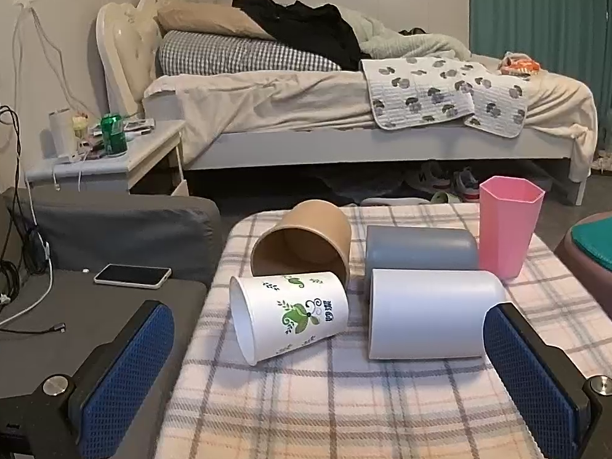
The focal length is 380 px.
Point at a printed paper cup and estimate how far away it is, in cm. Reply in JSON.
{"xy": [289, 317], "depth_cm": 26.2}
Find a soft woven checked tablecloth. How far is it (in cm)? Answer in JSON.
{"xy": [341, 442], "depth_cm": 21.2}
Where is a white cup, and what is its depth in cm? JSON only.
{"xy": [426, 320], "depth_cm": 25.0}
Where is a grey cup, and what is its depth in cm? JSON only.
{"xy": [421, 247], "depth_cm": 31.6}
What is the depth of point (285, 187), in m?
1.808
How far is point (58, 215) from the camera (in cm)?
67.9
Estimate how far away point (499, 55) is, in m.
2.751
